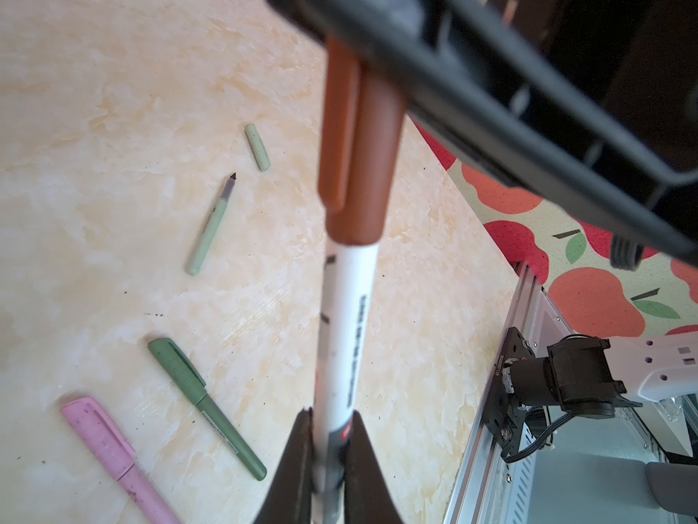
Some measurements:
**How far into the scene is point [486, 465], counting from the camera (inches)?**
16.0 in

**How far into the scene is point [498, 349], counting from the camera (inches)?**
20.6 in

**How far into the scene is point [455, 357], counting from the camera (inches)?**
17.6 in

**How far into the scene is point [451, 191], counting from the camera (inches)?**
24.6 in

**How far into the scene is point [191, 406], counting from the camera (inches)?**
9.1 in

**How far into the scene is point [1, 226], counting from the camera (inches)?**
7.6 in

